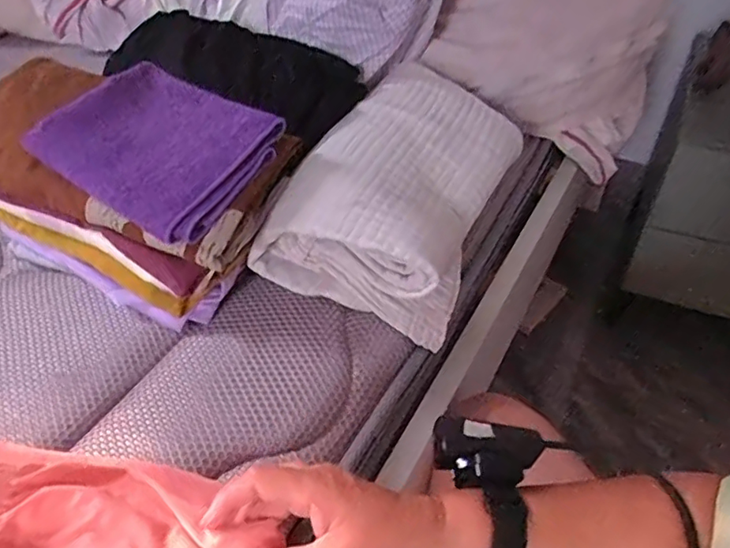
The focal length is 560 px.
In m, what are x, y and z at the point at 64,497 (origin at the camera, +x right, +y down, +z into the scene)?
(-0.189, 0.140, 0.354)

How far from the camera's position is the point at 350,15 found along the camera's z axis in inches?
20.64

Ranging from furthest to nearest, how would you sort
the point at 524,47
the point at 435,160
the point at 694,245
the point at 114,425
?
the point at 694,245 > the point at 524,47 > the point at 435,160 > the point at 114,425

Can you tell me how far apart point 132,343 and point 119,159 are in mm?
154

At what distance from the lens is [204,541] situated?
0.338 metres

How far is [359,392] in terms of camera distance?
1.488 feet

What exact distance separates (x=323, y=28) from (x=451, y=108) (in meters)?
0.146

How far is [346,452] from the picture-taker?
42.8 cm

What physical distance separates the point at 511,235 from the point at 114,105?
0.408 meters

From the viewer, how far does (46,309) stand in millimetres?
510

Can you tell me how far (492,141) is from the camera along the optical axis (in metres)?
0.539

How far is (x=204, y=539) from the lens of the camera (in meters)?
0.338

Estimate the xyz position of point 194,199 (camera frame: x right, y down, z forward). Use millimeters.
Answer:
(-128, -56, 423)

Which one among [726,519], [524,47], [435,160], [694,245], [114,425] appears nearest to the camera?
[726,519]

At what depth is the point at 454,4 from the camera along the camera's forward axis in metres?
0.577

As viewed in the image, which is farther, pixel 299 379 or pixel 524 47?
pixel 524 47

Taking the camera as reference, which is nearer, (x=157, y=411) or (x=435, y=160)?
(x=157, y=411)

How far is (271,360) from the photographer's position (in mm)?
462

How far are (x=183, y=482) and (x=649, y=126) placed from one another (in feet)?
2.483

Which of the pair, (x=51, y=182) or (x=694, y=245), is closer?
(x=51, y=182)

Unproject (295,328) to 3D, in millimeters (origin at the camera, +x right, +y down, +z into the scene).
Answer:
(-60, 47, 485)

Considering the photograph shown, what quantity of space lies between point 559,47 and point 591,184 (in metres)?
0.201

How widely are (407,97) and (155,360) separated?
0.334 m
